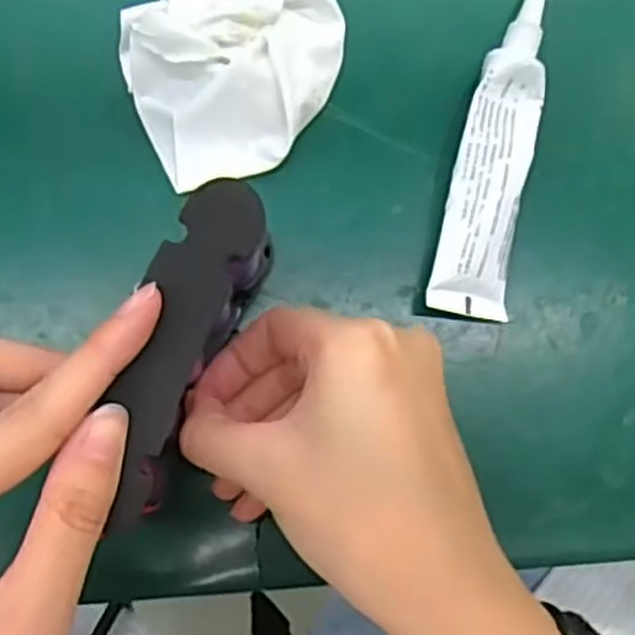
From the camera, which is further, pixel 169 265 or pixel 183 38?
pixel 183 38

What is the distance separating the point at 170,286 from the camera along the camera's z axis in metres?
0.235

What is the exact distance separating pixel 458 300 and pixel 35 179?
7.24 inches

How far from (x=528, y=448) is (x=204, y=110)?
194 millimetres

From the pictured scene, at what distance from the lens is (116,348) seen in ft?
0.729

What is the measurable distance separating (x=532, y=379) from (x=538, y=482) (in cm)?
4.3

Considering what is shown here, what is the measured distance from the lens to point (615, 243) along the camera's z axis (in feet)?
1.166

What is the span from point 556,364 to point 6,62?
26.6 centimetres

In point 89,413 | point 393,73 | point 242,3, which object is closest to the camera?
point 89,413

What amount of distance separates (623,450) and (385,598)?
15.5 cm

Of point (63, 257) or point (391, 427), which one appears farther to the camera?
point (63, 257)

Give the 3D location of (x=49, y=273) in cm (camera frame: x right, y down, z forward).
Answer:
(-11.2, -1.8, 33.7)

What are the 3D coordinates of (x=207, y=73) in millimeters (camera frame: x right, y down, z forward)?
(-44, -98, 330)

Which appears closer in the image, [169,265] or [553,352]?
[169,265]

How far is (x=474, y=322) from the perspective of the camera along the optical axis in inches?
13.56

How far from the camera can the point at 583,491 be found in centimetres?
34.1

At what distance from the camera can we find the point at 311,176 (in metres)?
0.347

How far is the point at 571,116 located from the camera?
1.184ft

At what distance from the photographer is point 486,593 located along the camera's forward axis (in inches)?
9.44

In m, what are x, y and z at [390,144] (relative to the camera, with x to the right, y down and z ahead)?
(0.031, -0.073, 0.348)

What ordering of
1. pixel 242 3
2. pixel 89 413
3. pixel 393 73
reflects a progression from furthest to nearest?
pixel 393 73 > pixel 242 3 > pixel 89 413

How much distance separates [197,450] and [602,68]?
24.5 cm

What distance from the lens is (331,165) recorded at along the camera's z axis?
0.347 meters
